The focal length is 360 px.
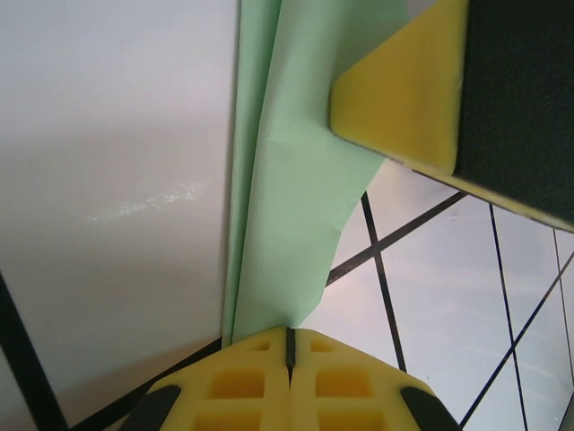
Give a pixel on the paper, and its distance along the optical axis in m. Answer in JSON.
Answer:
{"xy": [296, 180], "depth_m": 0.096}

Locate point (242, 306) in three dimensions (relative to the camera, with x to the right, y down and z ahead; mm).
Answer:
(-11, 23, 90)

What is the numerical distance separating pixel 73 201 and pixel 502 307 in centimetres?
21.2

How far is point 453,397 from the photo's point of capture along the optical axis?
0.159m

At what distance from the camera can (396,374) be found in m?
0.068

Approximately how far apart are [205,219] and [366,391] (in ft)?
0.167

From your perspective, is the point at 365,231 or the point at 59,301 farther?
the point at 365,231

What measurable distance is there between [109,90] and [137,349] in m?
0.054

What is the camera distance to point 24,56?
0.207ft

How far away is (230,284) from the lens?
8.8cm

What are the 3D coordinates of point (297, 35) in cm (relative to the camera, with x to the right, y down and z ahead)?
(0.3, -4.8, 9.2)

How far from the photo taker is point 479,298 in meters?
0.177

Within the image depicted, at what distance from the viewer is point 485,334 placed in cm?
18.1

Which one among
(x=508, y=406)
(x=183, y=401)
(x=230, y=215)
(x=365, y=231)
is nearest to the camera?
(x=183, y=401)

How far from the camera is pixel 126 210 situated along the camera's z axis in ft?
0.242

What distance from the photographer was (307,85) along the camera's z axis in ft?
0.312

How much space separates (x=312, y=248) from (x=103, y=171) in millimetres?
57

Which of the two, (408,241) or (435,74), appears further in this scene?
(408,241)
